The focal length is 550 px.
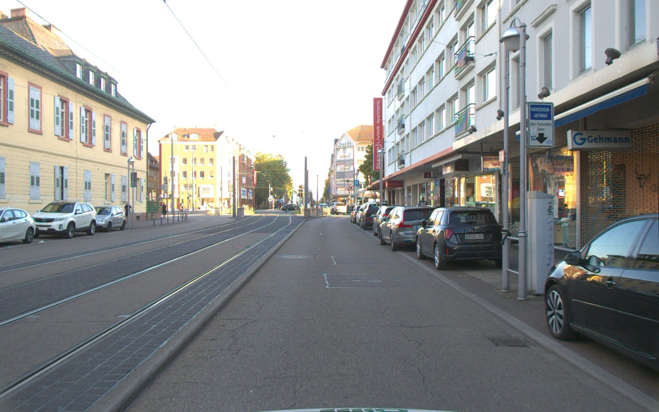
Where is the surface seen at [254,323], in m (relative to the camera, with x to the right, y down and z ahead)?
(-1.05, 1.51, 7.23)

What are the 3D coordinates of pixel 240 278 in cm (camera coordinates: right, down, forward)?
(-188, 142, 1097)

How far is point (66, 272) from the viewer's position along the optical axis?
1213cm

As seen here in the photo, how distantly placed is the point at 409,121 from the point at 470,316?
116 ft

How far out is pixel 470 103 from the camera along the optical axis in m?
26.5

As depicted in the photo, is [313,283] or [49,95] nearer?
[313,283]

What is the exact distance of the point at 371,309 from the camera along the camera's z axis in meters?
8.29

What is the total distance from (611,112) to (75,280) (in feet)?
37.5

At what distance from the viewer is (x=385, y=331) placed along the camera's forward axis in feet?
22.6

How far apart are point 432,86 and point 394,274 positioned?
2549cm

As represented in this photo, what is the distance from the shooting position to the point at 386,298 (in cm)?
921

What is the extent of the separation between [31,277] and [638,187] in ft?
41.4

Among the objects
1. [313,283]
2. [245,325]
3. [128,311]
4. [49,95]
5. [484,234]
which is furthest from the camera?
[49,95]

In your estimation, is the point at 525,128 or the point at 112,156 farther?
the point at 112,156

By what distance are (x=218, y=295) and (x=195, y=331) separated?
252 cm

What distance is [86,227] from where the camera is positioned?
2838cm

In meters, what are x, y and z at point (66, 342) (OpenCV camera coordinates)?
(-2.83, 1.41, 5.85)

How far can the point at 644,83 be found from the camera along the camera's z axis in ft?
29.0

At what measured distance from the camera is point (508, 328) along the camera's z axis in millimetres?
7267

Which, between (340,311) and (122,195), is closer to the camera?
(340,311)

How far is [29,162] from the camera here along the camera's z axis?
101 ft

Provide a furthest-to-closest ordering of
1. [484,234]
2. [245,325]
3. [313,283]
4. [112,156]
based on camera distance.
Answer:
[112,156] > [484,234] > [313,283] > [245,325]

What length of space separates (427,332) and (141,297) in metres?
4.55
